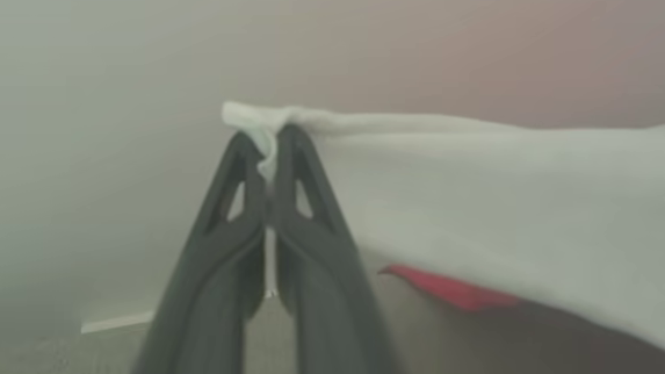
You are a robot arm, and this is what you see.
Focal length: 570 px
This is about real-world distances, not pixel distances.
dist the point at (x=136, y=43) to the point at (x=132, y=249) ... 19.1 centimeters
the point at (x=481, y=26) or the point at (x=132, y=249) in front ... The point at (x=481, y=26)
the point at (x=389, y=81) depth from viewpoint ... 41.8 centimeters
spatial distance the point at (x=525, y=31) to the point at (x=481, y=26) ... 3.5 centimeters
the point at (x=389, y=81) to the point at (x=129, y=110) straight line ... 19.3 centimeters
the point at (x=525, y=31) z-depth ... 41.1 centimeters
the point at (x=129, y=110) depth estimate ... 40.0 centimeters
